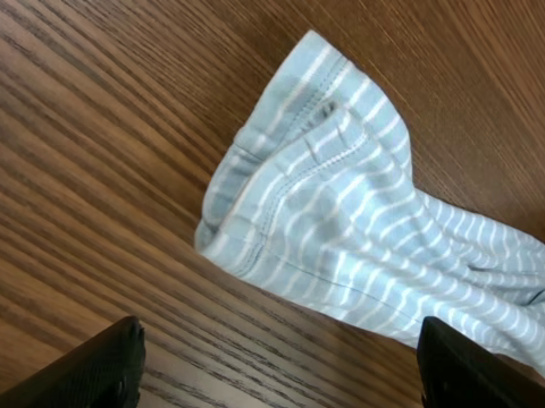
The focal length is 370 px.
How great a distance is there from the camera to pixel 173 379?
18.4cm

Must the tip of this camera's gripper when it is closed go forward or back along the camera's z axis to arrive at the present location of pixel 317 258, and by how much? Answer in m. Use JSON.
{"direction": "forward", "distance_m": 0.064}

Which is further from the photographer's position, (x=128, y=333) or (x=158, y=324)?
(x=158, y=324)

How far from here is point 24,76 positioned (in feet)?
0.44

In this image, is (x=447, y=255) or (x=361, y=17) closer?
(x=361, y=17)

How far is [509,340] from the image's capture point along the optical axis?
22.6 cm

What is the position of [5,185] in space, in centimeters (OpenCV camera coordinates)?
(-10.0, -0.7, 14.0)

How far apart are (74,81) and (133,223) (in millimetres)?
59

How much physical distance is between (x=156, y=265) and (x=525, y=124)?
0.722 ft

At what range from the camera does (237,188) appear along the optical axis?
0.15 metres

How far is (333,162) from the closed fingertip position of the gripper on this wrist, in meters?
0.08

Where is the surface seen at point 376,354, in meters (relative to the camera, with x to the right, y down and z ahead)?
(0.064, 0.092, 0.223)

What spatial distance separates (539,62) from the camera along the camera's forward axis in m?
0.20

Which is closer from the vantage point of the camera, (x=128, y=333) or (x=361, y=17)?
(x=128, y=333)

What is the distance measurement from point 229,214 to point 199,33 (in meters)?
0.07

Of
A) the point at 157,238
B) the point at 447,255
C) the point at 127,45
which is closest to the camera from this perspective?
the point at 127,45

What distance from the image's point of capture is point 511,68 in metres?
0.20

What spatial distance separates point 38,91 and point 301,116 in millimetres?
97

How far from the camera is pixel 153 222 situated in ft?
0.53

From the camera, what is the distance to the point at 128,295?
0.17 m

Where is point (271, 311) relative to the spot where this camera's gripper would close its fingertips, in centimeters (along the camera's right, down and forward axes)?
(-0.2, 2.2, 9.6)

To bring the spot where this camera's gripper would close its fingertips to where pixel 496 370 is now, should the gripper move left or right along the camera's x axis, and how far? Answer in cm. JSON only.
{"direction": "right", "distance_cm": 3.8}

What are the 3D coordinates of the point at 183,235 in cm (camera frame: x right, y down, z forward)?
(-4.0, 1.4, 16.6)

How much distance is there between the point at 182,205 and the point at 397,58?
0.12m

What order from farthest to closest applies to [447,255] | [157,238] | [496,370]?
[447,255] > [157,238] > [496,370]

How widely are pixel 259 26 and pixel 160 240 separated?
100 mm

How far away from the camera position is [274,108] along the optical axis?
0.479 feet
